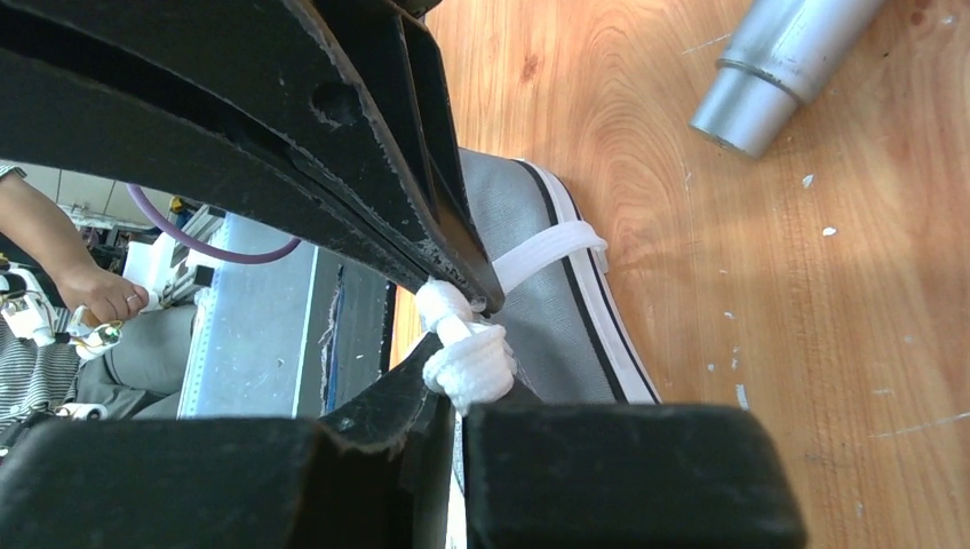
How far ahead of the fingertips, along the approach axis, is the silver cylinder near (796, 34)? Use a full sentence.
The gripper's remaining advance to be level with the silver cylinder near (796, 34) is 0.058 meters.
How much left-right adjustment before the fingers are lined up with the silver cylinder near (796, 34)? Use a full sentence.
Taken left-right from the claw, the silver cylinder near (796, 34) is located 0.095 meters to the right.
How far should you strafe to line up with the knot near (469, 371)? Use a full sentence.
The arm's lateral step to align the jaws with the knot near (469, 371) is 0.004 meters to the right.
